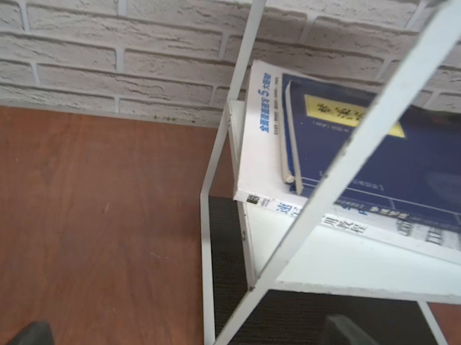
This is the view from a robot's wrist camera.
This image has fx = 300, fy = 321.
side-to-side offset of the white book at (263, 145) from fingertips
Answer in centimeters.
6.3 centimeters to the right.

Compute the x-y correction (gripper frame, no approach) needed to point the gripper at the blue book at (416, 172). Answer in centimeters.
18.4 centimeters to the right, 3.1 centimeters down.

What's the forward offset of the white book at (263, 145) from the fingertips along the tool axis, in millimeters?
Roughly 174 millimeters.

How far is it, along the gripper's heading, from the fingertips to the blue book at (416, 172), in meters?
Roughly 0.149 meters.

